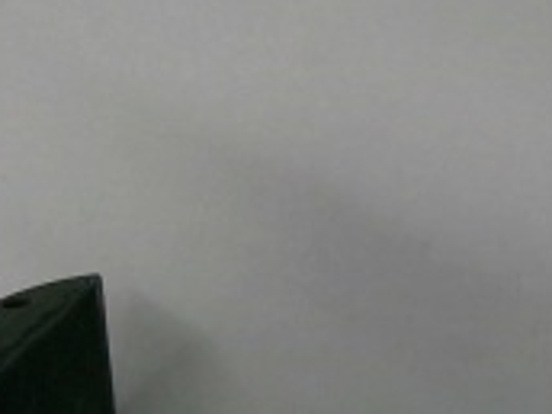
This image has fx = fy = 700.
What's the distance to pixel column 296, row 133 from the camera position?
0.119 m.

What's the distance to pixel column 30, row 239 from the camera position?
0.115 m.

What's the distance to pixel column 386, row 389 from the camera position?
0.095 m.

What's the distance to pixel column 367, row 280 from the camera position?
0.104 m.

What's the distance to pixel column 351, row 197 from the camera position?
0.112 m.

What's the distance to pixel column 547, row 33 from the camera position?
0.124 m.

